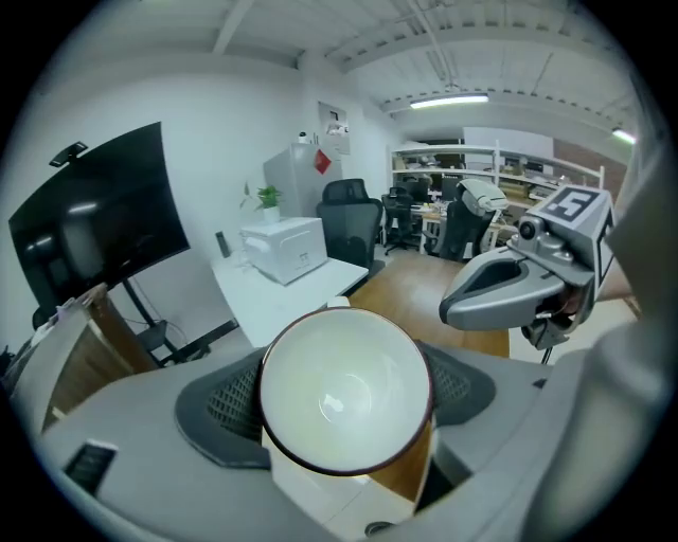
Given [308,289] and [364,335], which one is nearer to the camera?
[364,335]

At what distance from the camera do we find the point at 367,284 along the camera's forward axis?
2.390 ft

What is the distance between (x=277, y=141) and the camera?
1262mm

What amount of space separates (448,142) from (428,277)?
4557 mm

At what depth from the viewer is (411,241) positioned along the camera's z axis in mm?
2682

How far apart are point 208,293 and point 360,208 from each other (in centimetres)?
147.7

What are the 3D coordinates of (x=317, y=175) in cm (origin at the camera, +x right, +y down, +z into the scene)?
(-17.4, -72.8, 113.1)

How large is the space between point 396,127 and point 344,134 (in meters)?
2.210

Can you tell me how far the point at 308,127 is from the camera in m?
1.430

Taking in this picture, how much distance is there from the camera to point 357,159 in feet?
6.585

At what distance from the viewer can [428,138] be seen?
305.6cm

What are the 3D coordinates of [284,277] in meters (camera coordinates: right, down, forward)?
(-0.249, 0.041, 0.698)

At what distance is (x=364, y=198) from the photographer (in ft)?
3.442

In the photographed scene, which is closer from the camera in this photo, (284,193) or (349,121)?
(284,193)

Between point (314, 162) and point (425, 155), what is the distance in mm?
3088

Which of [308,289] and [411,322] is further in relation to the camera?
[308,289]

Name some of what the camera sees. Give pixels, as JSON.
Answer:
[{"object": "dark screen", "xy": [95, 228]}]

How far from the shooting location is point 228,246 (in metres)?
1.240
